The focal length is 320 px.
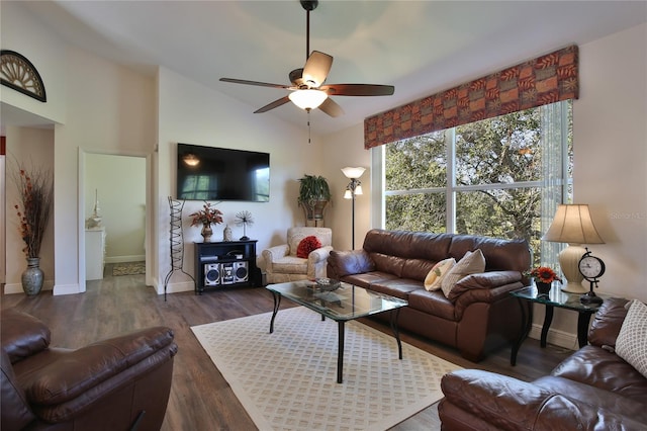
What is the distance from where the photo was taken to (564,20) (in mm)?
2510

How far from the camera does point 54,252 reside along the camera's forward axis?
185 inches

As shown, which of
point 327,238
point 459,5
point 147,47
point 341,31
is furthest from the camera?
point 327,238

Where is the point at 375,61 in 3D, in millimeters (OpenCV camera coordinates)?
(575, -1704, 3525)

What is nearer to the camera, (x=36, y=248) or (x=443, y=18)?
(x=443, y=18)

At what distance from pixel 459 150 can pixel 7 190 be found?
6.32 m

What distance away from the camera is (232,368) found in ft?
7.97

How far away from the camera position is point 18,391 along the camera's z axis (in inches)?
38.1

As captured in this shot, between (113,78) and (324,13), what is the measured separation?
3.70m

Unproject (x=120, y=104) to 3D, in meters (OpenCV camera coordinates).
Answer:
(-3.11, -1.70, 4.89)

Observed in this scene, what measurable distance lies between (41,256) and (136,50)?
3399 millimetres

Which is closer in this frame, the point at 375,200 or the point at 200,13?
the point at 200,13

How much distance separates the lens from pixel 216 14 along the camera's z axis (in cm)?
326

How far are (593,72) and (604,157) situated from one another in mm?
715

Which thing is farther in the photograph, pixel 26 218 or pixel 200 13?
pixel 26 218

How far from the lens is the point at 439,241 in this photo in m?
3.58

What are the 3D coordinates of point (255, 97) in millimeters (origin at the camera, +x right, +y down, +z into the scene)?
(-1082, -1868, 5059)

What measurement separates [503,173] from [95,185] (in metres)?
7.66

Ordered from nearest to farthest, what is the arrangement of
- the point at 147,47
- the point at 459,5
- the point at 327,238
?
the point at 459,5 < the point at 147,47 < the point at 327,238

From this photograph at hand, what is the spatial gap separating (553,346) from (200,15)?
184 inches

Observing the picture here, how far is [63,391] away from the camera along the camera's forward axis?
1.07 m

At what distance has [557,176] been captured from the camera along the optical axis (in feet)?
9.53

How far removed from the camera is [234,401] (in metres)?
2.03
